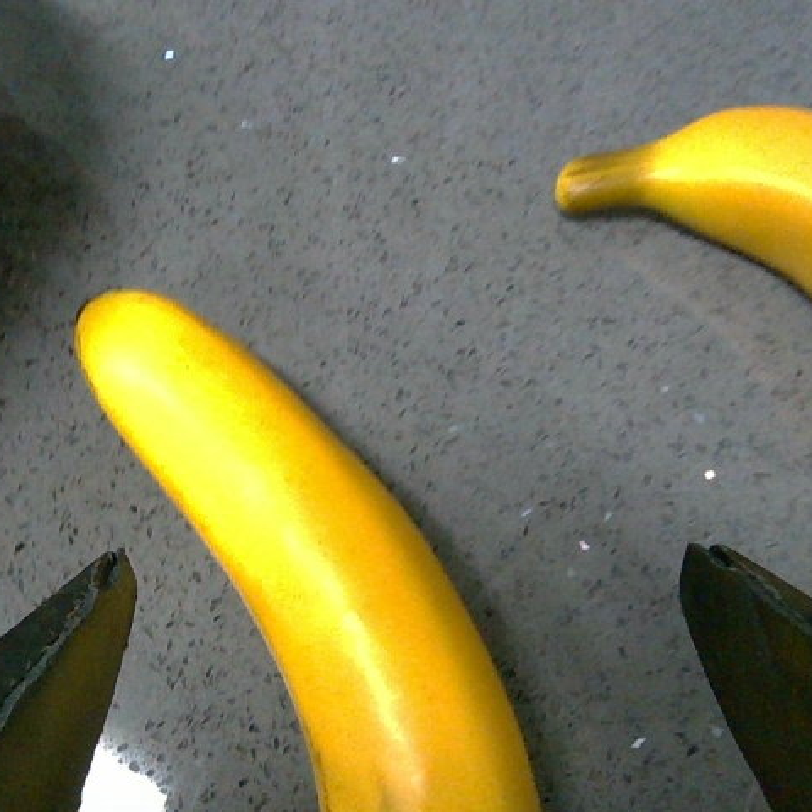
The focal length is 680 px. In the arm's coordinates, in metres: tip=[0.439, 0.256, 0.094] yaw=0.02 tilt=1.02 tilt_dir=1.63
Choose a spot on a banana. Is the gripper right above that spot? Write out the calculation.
Banana: at (391, 677)
Going straight down, the gripper lands at: (381, 599)
Gap right in the picture ~ 0.002 m
Gap up in the picture ~ -0.013 m
Picture right, in the arm's axes = (cos(yaw), sin(yaw)) = (cos(0.02), sin(0.02)) = (1.000, 0.020)
Picture up, in the arm's axes = (-sin(yaw), cos(yaw)) = (-0.020, 1.000)
Move = gap right * picture right + gap up * picture up = 0.002 * (1.000, 0.020) + (-0.013) * (-0.020, 1.000) = (0.002, -0.013) m
New position = tip + move = (0.439, 0.256) + (0.002, -0.013) = (0.441, 0.243) m
Distance to move = sqrt(0.002**2 + (-0.013)**2) = 0.013 m
Lined up (within 0.02 m)? 0.013 < 0.02, so yes
